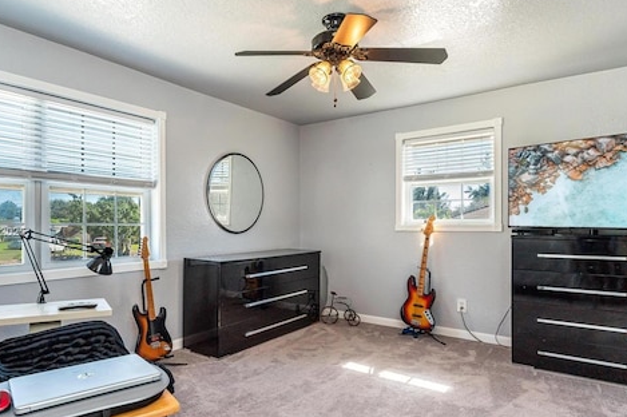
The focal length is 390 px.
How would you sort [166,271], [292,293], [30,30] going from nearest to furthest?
[30,30], [166,271], [292,293]

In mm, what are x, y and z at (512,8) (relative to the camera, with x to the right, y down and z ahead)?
(1145, -1154, 2444)

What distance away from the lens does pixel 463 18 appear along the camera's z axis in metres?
2.53

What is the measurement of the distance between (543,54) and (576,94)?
0.75m

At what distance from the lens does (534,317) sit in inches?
123

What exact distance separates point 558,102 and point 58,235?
14.0 feet

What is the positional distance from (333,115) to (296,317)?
237 centimetres

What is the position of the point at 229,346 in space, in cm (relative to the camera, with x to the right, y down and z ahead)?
(-74, 121, 325)

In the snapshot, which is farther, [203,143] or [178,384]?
[203,143]

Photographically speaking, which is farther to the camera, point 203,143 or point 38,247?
point 203,143

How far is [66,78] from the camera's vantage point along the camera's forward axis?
274 centimetres

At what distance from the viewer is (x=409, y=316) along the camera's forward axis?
3957 mm

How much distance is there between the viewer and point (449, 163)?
4.17m

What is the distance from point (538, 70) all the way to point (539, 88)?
36 cm

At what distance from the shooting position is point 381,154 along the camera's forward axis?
453cm

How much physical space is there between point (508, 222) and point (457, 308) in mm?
1029

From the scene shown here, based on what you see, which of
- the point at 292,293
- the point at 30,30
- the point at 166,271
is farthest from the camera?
the point at 292,293

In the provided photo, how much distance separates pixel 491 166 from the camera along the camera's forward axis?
3955mm

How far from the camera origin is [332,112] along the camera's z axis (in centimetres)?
455

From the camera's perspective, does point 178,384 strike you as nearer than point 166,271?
Yes

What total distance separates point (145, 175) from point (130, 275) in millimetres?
871

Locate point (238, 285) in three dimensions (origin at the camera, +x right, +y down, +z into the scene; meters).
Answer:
(-0.68, 0.69, 3.36)

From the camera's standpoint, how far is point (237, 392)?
8.30ft
